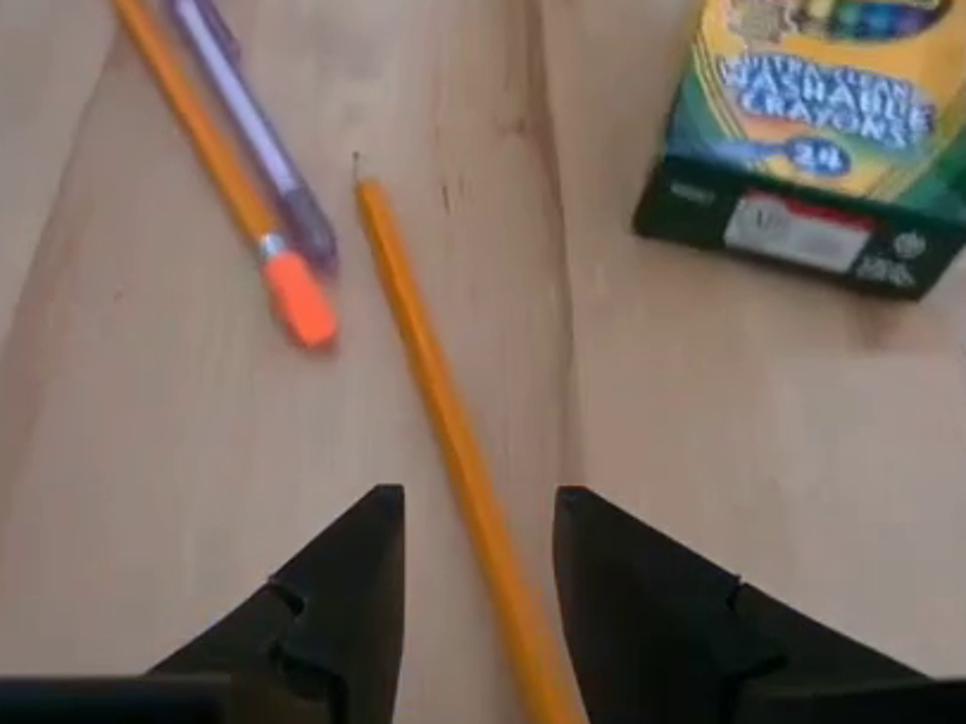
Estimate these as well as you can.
Prompt: Give the two-axis move, ignoring depth, that centers the gripper on the pink-purple pen. Round it. Answer in a sentence.
Response: Adjust 3 inches left and 3 inches up.

Prompt: On which side, left or right, of the fingers is the orange pencil near (303, 306)? Tell me briefly.
Response: From what I can see, left.

Prompt: Say whether the yellow-green crayon box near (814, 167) is less than 12 inches from the pincer tips. (Y/N)
Response: Y

Prompt: If we only count the gripper's forward direction, how far is the pink-purple pen from the fingertips? Round it. Tell me briefly.
Response: Still 7 inches.

